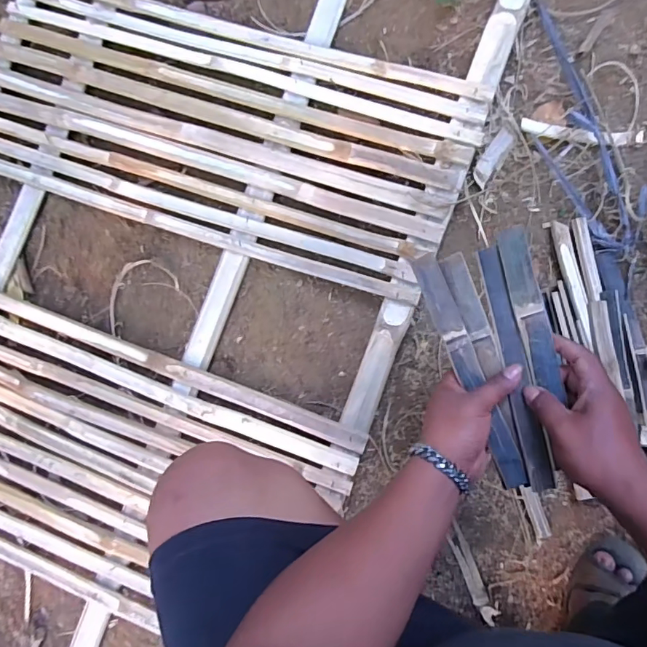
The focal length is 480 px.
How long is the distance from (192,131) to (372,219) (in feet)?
1.159

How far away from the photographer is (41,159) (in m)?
0.918

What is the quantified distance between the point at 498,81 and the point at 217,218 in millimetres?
503

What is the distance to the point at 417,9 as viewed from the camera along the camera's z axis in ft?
2.671

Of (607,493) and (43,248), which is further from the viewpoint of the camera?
(43,248)

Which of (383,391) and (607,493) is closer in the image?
(607,493)

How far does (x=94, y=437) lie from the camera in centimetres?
82.5

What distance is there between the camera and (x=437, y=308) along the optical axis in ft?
1.576

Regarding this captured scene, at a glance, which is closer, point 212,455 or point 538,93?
point 212,455

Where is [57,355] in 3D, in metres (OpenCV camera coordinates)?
(-0.446, 0.057, 0.858)

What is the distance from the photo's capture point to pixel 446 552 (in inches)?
27.56

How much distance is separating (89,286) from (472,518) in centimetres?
74.8

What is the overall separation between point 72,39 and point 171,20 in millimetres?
188

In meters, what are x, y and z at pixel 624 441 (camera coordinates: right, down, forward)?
(0.247, 0.097, 0.367)

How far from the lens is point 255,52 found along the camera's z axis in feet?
2.770

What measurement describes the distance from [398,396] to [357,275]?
202 millimetres

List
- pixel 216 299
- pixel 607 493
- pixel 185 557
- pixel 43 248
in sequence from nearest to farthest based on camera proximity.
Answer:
pixel 607 493 → pixel 185 557 → pixel 216 299 → pixel 43 248

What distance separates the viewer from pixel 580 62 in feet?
2.437

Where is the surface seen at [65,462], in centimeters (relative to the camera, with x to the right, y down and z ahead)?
(-42.6, 23.5, 83.3)

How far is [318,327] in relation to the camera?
2.579 feet

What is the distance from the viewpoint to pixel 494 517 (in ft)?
2.237

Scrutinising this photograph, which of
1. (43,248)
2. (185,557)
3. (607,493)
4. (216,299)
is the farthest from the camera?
(43,248)

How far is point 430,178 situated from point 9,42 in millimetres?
825
